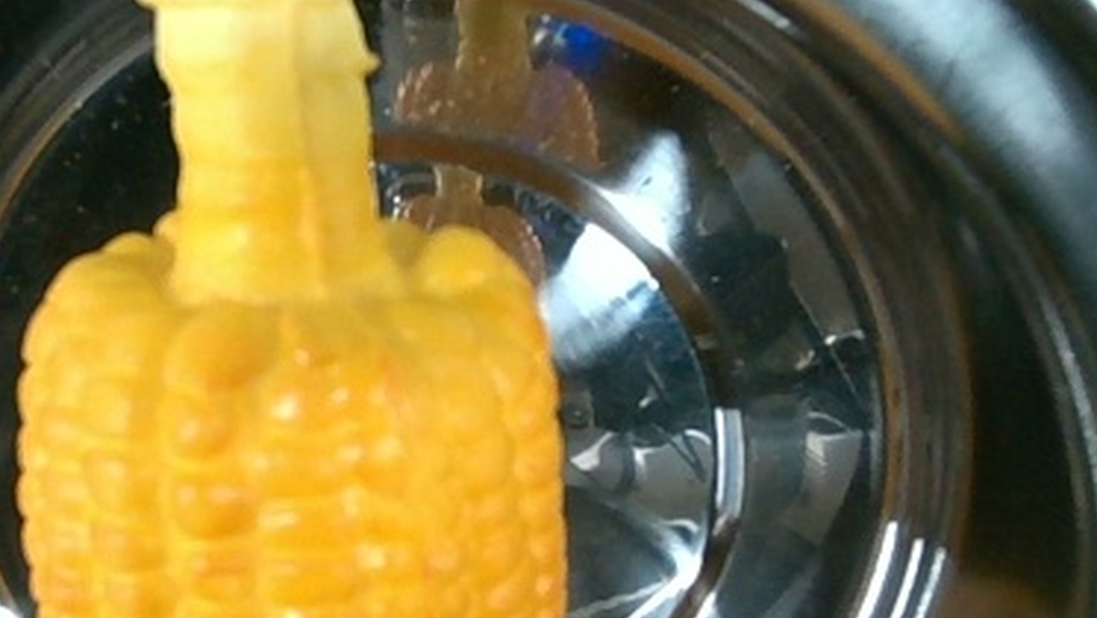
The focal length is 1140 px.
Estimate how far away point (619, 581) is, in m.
0.24
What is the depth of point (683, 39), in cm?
18.0
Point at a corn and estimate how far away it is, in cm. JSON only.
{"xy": [298, 592], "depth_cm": 9.7}
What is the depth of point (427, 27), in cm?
19.1
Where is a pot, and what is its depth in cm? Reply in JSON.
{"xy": [1001, 445], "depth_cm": 17.9}
